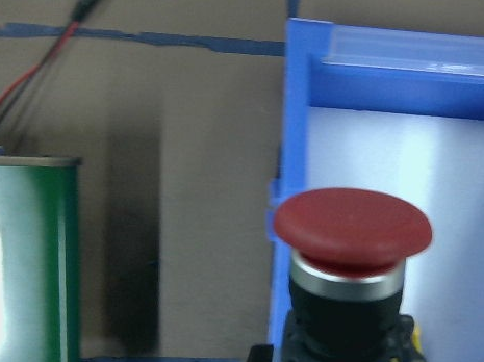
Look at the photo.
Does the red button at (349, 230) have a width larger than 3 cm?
Yes.

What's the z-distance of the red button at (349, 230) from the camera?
0.131 m.

